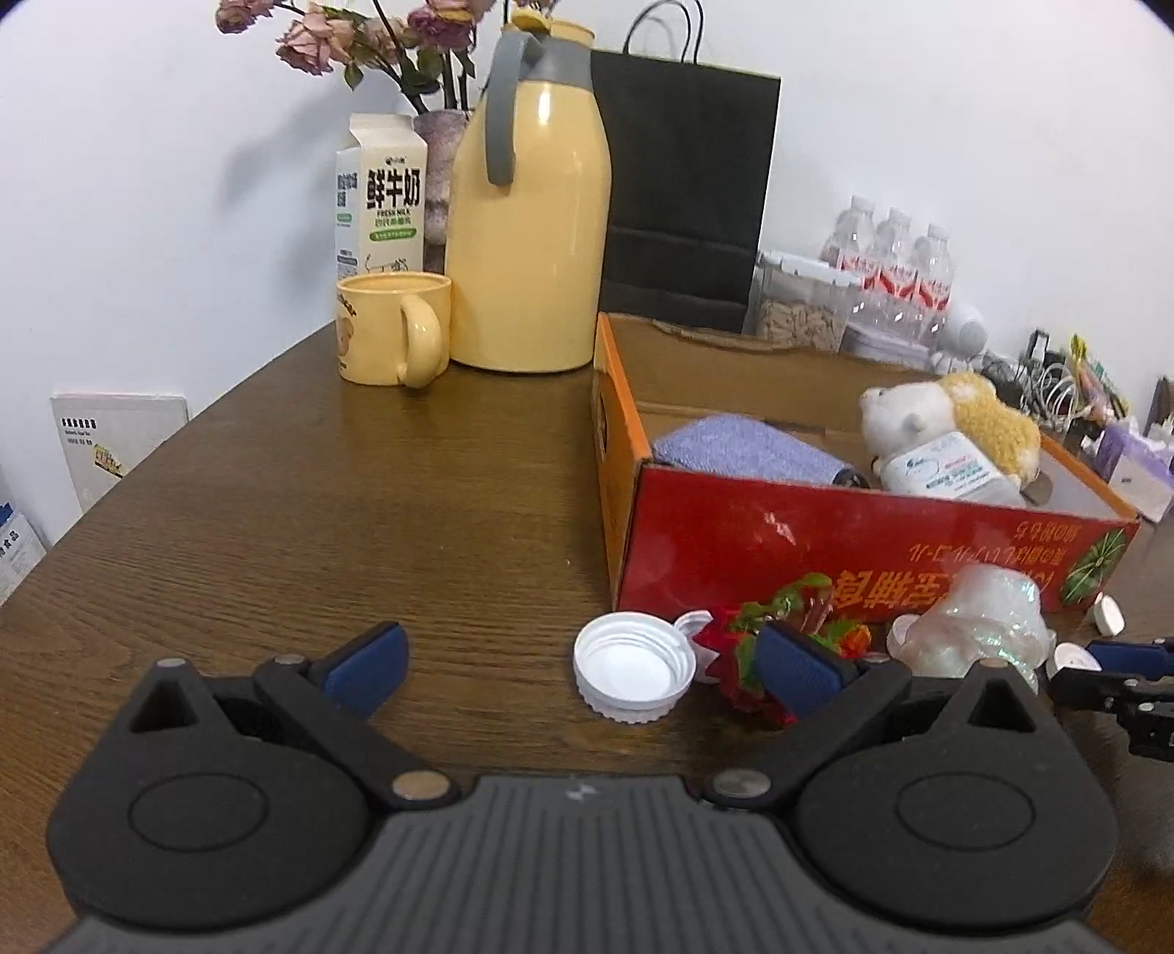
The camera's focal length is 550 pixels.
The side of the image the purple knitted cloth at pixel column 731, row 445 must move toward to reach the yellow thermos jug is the left.
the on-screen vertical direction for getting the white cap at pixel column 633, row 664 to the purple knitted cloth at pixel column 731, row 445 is up
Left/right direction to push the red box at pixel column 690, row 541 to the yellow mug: left.
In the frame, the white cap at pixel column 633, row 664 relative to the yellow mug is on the right.
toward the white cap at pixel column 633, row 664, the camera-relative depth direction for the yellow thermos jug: closer
